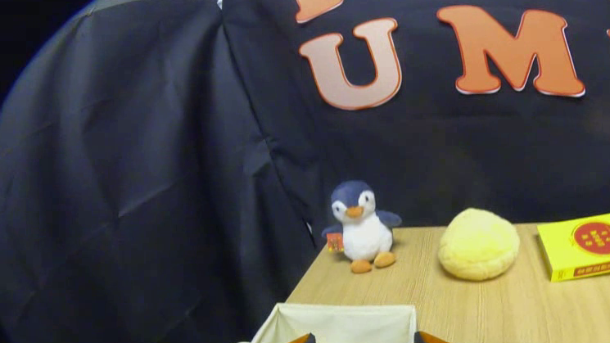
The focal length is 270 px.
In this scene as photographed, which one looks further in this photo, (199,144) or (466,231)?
(199,144)

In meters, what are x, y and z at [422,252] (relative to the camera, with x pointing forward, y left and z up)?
(0.540, -0.264, -0.206)

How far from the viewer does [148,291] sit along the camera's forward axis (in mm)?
605

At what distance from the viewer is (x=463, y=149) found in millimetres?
620

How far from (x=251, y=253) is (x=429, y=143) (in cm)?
70.7

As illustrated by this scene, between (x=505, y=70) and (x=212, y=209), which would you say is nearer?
(x=505, y=70)

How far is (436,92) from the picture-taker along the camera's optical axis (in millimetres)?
610

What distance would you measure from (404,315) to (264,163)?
2.530 ft

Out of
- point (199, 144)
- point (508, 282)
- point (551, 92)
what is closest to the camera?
point (508, 282)

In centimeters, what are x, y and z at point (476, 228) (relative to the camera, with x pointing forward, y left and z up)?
(39.7, -30.4, -10.6)

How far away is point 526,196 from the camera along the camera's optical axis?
1.765 ft

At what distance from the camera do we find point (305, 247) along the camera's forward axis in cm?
103.3

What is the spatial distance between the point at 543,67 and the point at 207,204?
106.2 cm

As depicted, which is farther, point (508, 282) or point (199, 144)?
point (199, 144)

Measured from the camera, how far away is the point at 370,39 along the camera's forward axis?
0.646 meters

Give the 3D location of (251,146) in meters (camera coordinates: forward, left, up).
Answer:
(0.923, 0.186, 0.106)

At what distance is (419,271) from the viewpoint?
0.485 metres

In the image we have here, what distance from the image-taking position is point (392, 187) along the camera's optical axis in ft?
2.563

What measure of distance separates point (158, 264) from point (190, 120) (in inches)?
19.59

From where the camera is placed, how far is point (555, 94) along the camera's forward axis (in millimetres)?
418

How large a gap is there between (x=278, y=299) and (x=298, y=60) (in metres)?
0.977

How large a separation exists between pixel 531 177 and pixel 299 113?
72.7 centimetres

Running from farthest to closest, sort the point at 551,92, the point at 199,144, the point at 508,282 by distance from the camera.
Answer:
the point at 199,144 → the point at 551,92 → the point at 508,282
